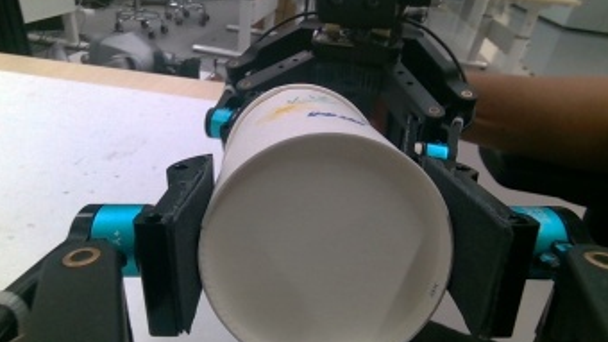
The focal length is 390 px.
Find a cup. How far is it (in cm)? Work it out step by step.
Position in the image: (326, 240)
Edge pixels: (231, 330), (395, 151)
Size in pixels = sqrt((395 - 231)^2 + (330 - 151)^2) = 243 px
Actual size: about 5.2 cm
Distance = focal length * actual size / size in pixels = 390 * 5.2 / 243 = 8.3 cm
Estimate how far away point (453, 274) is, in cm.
9.0
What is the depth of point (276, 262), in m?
0.082
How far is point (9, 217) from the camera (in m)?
0.285
